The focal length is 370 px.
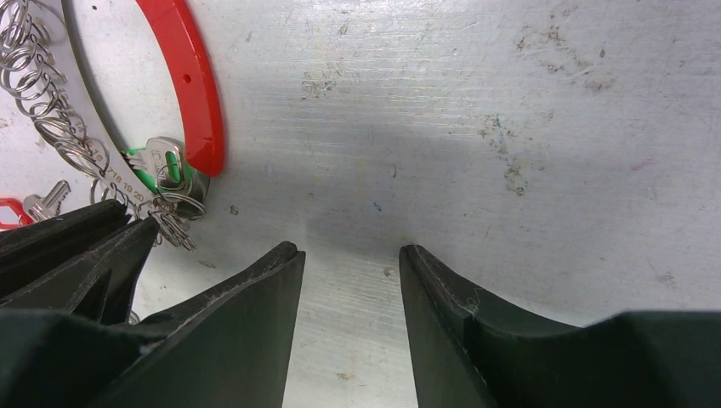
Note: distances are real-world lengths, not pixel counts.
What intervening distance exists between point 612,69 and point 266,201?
13.3 cm

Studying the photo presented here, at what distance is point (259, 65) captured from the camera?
0.136 metres

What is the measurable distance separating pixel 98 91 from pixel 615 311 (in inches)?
9.27

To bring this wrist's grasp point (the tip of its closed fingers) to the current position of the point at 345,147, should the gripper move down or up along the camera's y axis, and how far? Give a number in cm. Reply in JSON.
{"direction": "up", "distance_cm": 3.9}

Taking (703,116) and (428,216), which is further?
(428,216)

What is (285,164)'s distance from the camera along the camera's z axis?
0.500 feet

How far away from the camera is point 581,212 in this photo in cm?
12.1

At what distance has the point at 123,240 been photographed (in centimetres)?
14.7

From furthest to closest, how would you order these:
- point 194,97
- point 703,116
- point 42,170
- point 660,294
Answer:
point 42,170 > point 194,97 > point 660,294 > point 703,116

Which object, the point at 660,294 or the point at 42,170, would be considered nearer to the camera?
the point at 660,294

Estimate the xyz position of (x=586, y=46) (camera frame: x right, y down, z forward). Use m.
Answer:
(0.063, -0.043, 0.101)

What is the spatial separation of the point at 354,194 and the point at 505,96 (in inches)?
2.57

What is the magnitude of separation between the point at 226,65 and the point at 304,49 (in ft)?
0.113

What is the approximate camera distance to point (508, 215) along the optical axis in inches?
5.12

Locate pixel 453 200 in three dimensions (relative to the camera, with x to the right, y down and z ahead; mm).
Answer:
(35, -1, 134)

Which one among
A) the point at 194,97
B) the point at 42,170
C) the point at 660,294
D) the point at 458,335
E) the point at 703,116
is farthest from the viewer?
the point at 42,170

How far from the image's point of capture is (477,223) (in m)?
0.135

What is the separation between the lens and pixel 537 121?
113mm

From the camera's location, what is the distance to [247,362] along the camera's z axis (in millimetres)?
76

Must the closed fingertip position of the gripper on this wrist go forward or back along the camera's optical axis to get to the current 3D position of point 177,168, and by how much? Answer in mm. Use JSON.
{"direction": "forward", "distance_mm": 22}

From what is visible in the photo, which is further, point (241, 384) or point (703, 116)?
point (703, 116)

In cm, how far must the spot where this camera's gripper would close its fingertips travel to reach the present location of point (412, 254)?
3.3

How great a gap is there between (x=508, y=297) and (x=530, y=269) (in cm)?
1.6

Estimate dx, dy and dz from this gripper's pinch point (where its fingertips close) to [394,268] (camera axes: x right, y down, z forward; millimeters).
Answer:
(19, 9, 8)

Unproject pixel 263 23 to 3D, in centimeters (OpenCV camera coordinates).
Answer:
(-3.3, -6.3, 12.9)

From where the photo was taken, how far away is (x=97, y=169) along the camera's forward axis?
0.194 m

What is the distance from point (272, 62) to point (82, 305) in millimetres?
103
